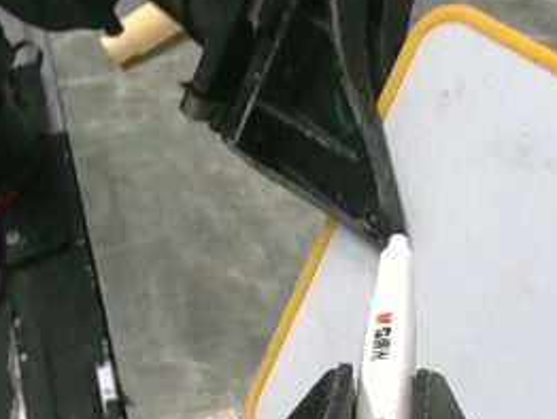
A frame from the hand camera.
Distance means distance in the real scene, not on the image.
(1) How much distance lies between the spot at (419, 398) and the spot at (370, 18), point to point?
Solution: about 233 millimetres
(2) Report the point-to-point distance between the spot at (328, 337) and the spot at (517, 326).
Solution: about 87 millimetres
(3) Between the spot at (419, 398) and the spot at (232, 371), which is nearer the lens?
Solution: the spot at (419, 398)
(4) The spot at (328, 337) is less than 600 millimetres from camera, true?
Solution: yes
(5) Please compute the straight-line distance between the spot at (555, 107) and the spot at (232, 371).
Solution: about 331 millimetres
